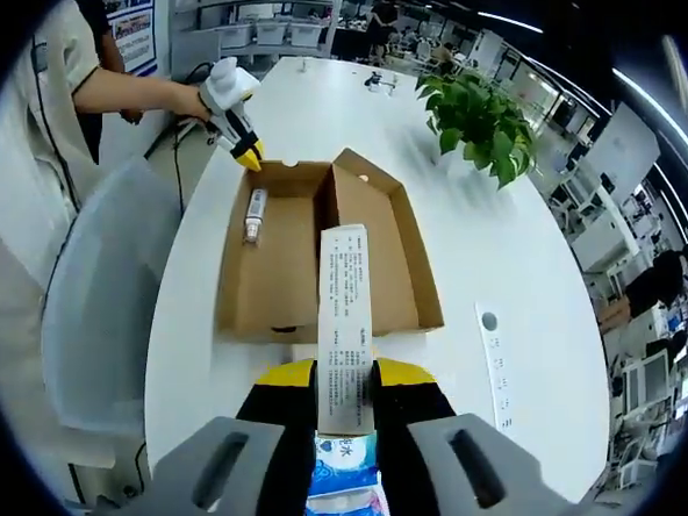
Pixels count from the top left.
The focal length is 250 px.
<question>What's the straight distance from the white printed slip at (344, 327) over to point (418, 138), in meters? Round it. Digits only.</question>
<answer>0.79</answer>
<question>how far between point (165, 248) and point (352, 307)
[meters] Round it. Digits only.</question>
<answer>0.42</answer>
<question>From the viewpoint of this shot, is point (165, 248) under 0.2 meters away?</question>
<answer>no</answer>
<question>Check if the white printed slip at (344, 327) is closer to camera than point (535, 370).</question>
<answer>yes</answer>
